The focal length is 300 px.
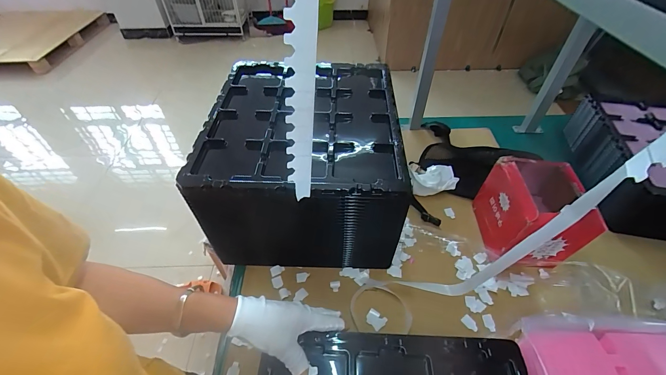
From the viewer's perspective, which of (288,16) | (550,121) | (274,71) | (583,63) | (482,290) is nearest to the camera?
(288,16)

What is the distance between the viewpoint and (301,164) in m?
0.363

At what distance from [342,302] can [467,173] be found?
1.250 feet

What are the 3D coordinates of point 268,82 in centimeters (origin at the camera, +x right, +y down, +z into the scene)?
(-13.0, -21.3, 61.7)

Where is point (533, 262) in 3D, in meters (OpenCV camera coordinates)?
(0.358, 0.134, 0.545)

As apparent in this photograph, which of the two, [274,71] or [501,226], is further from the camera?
[274,71]

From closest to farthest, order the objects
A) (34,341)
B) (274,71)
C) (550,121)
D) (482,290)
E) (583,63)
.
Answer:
(34,341), (482,290), (274,71), (550,121), (583,63)

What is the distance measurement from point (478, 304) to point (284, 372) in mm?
347

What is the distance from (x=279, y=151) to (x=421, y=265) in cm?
34.4

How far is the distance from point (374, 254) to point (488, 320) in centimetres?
21.8

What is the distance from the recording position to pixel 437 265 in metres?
0.583

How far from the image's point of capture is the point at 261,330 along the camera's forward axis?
35.8cm

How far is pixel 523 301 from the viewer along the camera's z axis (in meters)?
0.532

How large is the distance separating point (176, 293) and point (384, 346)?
0.269 metres

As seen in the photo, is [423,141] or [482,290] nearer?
[482,290]

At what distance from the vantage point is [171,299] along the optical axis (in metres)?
0.356

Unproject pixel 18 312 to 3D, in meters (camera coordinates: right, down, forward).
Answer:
(-0.172, 0.069, 0.166)

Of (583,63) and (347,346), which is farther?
(583,63)

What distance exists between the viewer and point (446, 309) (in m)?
0.523

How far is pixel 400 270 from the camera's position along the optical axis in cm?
58.2

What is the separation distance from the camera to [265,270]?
0.588 m

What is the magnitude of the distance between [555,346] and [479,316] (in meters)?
0.127

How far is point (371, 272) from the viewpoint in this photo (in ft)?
1.897
